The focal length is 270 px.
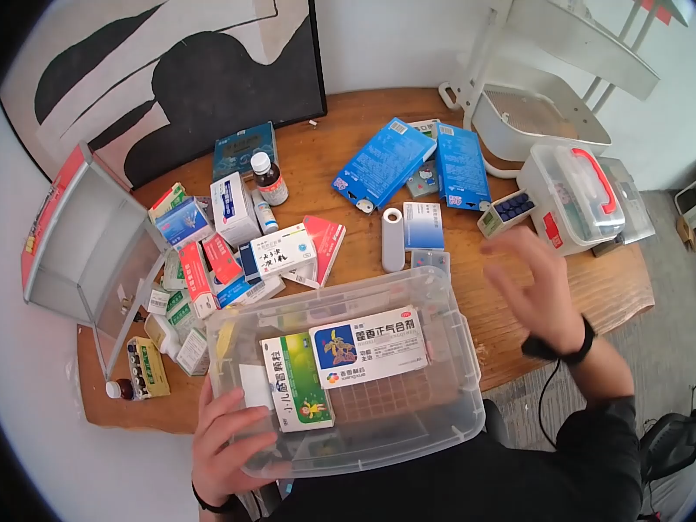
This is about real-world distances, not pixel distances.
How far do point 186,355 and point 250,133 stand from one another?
0.468m

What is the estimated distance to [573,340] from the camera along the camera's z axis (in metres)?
0.216

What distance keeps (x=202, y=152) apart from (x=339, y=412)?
619 mm

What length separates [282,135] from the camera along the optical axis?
1.828ft

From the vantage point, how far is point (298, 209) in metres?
0.486

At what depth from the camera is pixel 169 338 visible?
384 mm

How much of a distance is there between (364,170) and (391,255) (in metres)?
0.164

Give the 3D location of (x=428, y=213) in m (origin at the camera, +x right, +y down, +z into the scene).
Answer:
(0.138, -0.081, 0.440)

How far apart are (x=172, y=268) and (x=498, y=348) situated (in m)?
0.593

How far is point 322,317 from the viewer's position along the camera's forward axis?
36.4 cm

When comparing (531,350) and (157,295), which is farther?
(157,295)

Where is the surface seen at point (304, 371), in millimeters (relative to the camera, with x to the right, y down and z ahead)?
(-63, 152, 346)

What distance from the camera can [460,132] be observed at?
0.467 meters

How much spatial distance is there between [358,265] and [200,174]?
0.436m

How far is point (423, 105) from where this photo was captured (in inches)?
22.20

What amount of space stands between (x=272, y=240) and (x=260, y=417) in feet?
0.885

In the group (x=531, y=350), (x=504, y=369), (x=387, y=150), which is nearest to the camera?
(x=531, y=350)

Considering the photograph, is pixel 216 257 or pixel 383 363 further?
pixel 216 257

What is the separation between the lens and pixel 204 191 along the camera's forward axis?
0.520 meters

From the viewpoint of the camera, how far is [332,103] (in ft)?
1.907

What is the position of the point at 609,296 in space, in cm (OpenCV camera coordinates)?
(58.4, 8.6, 37.8)

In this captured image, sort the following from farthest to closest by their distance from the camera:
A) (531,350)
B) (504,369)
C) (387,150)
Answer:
(387,150) → (504,369) → (531,350)

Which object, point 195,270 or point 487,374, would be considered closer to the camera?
point 487,374
